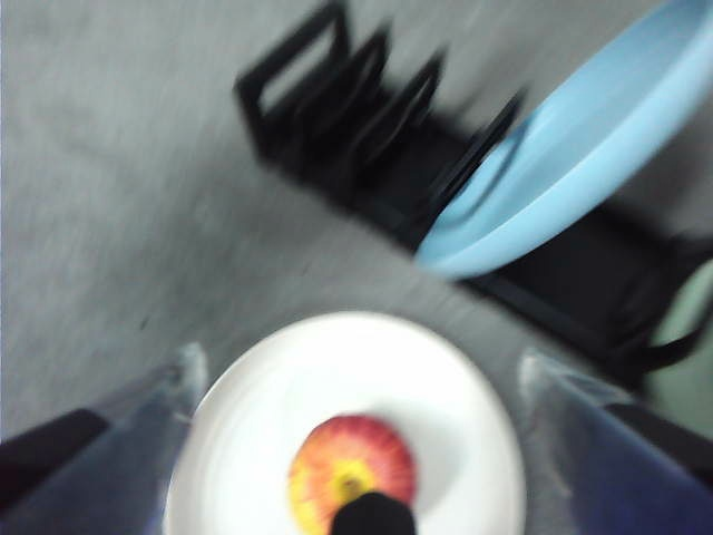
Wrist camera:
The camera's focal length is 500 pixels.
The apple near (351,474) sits 0.25 m from the camera.
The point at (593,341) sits 0.32 m from the camera.
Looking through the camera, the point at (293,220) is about 0.40 m away.
